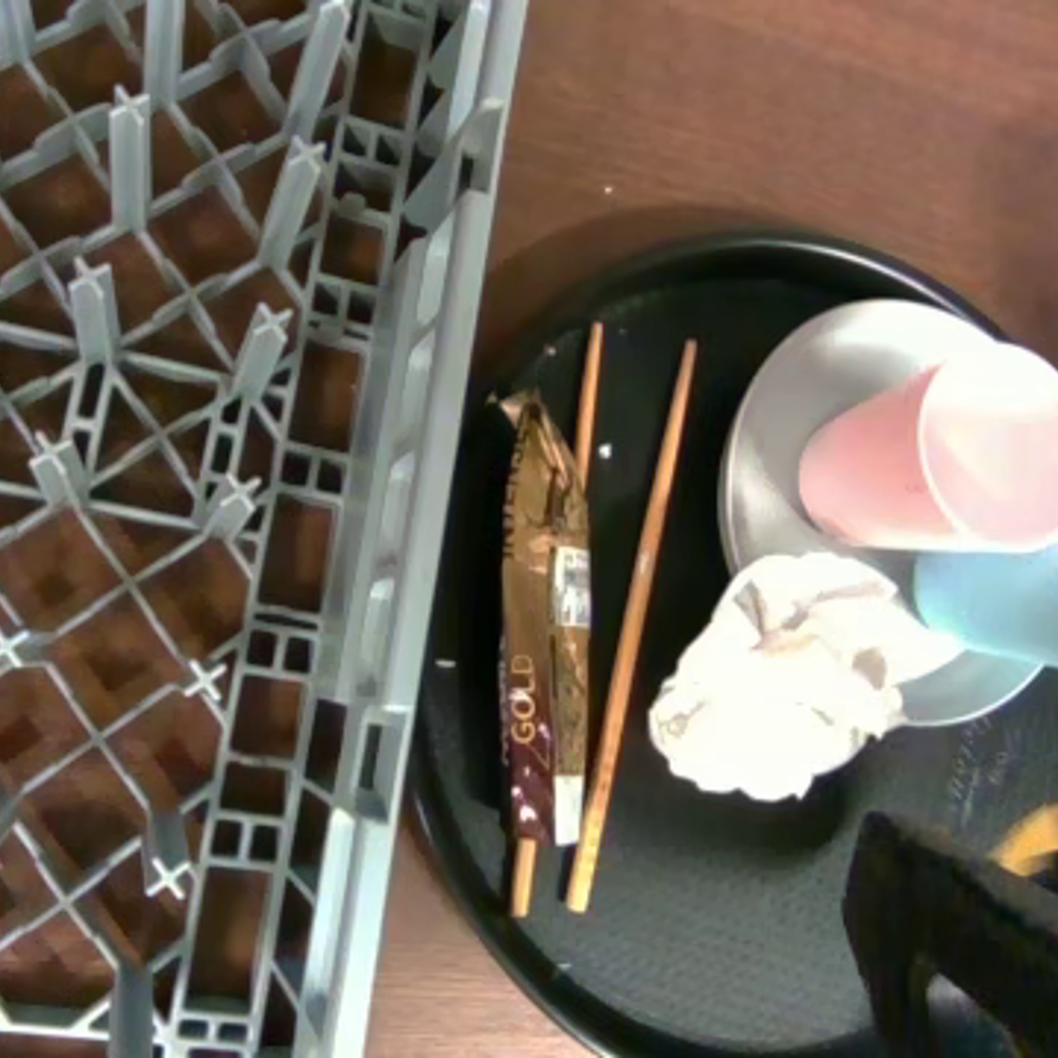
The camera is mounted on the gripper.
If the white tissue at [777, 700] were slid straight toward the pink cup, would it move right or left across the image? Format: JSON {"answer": "right"}
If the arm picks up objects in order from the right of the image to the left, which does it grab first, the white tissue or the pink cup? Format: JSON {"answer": "the pink cup"}
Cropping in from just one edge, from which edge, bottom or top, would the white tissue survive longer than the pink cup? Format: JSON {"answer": "top"}
